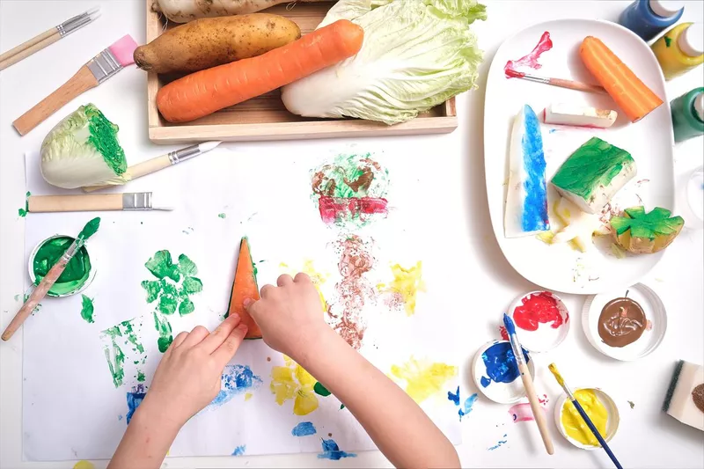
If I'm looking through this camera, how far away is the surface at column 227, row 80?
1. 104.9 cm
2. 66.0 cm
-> 2
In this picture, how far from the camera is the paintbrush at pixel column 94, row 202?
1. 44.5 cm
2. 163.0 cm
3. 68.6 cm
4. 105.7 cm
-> 3
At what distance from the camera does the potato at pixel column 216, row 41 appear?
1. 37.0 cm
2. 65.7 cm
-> 2
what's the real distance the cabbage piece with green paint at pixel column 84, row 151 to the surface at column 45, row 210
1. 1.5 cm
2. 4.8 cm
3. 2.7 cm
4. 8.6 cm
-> 4
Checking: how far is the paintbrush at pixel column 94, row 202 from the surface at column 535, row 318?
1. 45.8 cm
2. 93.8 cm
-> 1
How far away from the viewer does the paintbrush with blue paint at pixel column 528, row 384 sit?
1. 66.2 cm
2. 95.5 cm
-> 1
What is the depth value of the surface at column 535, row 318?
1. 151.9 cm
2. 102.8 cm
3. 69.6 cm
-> 3
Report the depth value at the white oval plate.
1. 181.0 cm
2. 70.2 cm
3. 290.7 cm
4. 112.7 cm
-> 2
